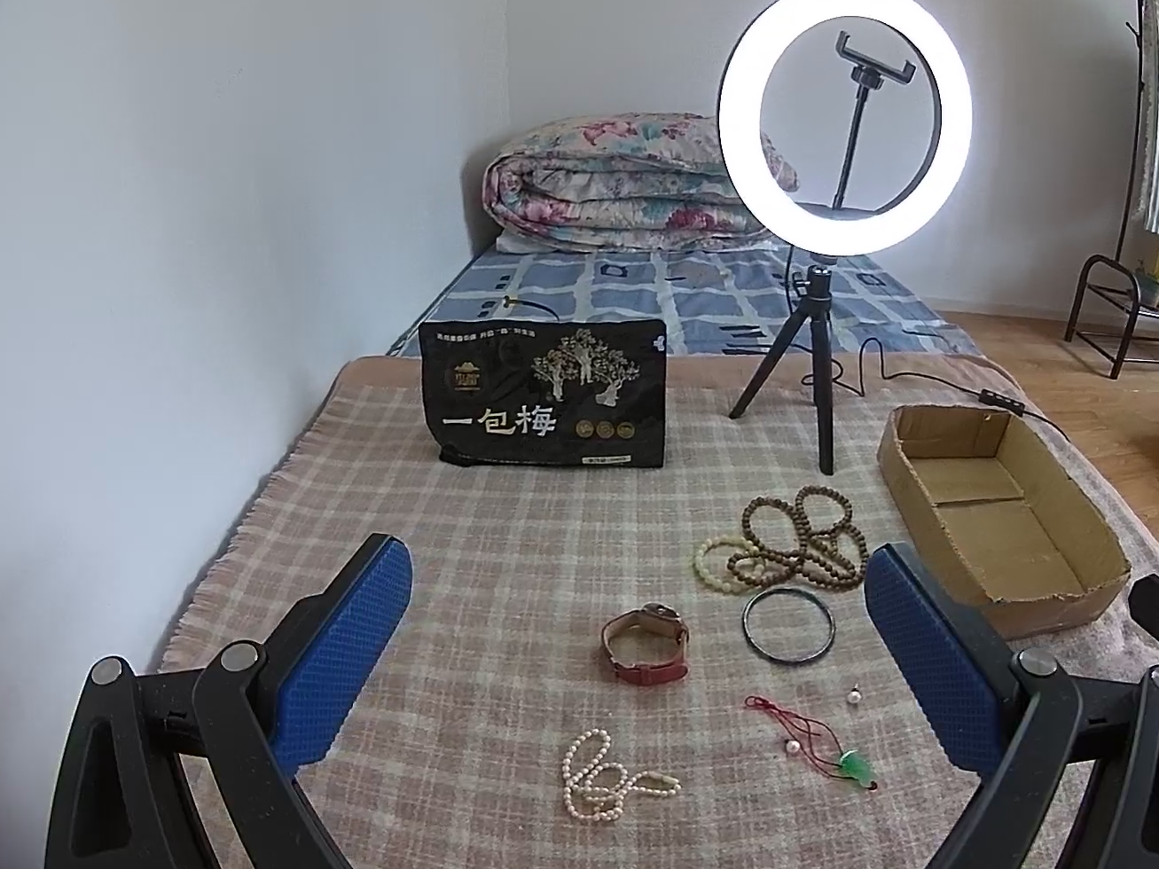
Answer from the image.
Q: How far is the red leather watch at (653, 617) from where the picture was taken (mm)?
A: About 360 mm
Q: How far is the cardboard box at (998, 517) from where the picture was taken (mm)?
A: About 437 mm
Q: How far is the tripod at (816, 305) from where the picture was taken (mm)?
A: About 516 mm
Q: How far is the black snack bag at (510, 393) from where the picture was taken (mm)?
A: About 513 mm
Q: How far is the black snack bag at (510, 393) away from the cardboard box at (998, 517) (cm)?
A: About 49.5 cm
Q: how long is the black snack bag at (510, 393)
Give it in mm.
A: About 233 mm
